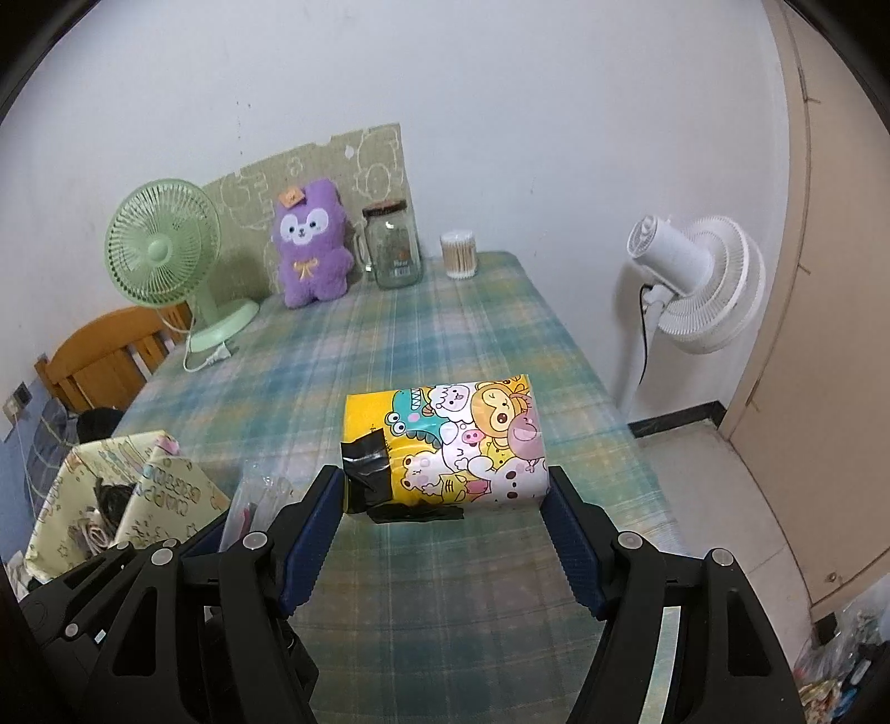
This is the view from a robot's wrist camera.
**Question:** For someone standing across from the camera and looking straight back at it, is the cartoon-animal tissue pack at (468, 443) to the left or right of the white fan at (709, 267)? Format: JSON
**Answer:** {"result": "right"}

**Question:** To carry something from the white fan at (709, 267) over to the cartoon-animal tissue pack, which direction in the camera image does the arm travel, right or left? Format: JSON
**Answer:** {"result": "left"}

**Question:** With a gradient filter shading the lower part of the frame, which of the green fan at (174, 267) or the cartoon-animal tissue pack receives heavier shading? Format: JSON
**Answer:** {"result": "the cartoon-animal tissue pack"}

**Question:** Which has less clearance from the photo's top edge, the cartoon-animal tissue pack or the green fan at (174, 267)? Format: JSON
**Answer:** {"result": "the green fan"}

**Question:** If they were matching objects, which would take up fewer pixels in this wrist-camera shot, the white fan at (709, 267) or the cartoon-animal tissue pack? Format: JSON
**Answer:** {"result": "the white fan"}

